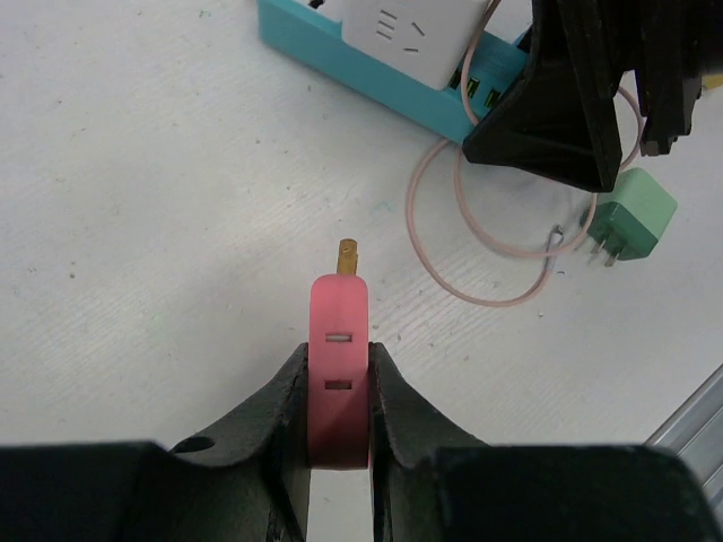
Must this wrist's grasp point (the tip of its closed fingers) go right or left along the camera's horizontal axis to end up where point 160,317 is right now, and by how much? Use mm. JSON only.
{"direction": "left", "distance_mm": 101}

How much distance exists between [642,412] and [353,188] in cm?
24.2

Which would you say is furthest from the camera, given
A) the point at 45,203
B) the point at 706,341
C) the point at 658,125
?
the point at 706,341

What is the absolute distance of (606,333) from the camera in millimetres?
289

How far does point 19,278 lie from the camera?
215 millimetres

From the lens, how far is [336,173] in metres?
0.26

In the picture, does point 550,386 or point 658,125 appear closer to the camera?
point 658,125

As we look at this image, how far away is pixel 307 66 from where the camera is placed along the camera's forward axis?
255 millimetres

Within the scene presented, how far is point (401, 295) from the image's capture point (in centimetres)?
26.0

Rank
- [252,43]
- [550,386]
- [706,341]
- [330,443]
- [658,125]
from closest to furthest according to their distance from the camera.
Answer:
[330,443] → [658,125] → [252,43] → [550,386] → [706,341]

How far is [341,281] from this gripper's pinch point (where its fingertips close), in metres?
0.03

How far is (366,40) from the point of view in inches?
8.14

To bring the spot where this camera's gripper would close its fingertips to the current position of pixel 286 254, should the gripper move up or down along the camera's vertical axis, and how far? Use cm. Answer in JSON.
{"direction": "up", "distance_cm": 3.6}

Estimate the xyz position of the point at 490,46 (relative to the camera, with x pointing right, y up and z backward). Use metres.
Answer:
(0.062, 0.116, -0.223)

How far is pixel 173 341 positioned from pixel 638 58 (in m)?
0.24

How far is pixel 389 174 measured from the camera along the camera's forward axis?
26.3 cm

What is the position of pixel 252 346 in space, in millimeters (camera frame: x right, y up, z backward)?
(-63, -39, -239)

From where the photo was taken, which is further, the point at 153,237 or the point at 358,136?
the point at 358,136

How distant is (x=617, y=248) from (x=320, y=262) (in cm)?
19.2

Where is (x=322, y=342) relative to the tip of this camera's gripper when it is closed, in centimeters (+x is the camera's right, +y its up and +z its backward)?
(-0.4, 0.6, 2.8)

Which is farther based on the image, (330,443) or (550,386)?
(550,386)

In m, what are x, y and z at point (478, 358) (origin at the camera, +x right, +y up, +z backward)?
(0.067, -0.051, -0.268)

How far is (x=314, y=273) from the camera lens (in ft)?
0.82

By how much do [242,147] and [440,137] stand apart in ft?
0.39

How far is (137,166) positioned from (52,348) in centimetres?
10.1

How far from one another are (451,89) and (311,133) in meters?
0.08

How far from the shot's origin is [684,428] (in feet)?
0.97
